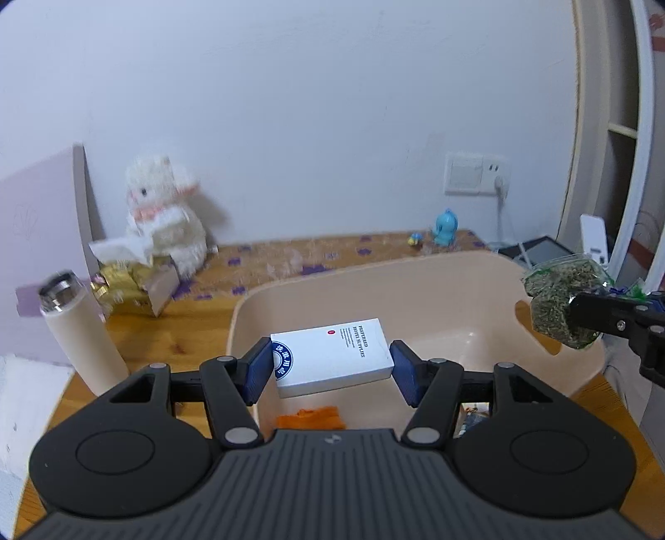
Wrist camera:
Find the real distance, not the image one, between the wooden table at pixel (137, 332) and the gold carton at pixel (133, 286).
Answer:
I'd say 7.4 centimeters.
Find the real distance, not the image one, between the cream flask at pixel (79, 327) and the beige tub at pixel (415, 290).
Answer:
I'd say 37.1 centimeters.
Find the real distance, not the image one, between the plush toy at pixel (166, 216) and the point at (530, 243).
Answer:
I'd say 80.7 centimeters.
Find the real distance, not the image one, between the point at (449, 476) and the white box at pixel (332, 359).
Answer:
I'd say 9.7 centimeters.
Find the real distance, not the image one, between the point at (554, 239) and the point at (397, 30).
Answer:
I'd say 64.5 centimeters.
